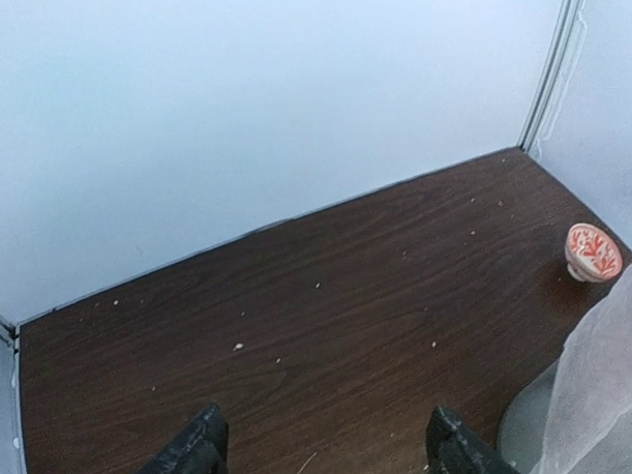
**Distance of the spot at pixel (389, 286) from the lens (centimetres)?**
roughly 48.3 centimetres

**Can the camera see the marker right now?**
no

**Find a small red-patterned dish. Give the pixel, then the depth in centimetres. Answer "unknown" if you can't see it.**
(594, 252), 48.0 centimetres

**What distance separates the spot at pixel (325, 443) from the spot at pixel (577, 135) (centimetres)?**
roughly 80.8 centimetres

